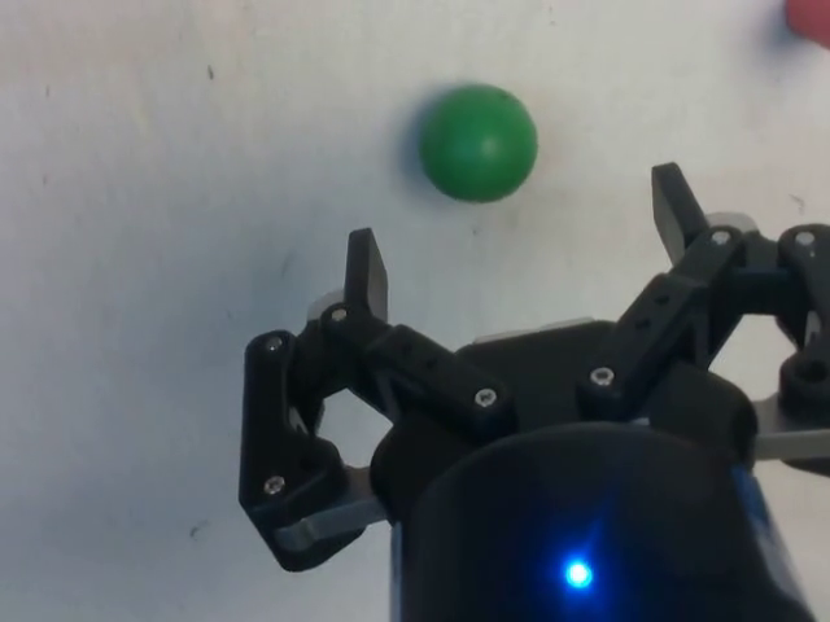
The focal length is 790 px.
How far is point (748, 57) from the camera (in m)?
0.311
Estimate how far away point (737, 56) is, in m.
0.310
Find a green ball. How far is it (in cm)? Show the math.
Position in the image: (480, 130)
Endpoints: (420, 143), (536, 143)
Apparent span = 536 - 420 = 116 px
True span ≈ 4.2 cm
Depth = focal length * true span / apparent span = 790 * 4.2 / 116 = 28.6 cm
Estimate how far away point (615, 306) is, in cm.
37.7
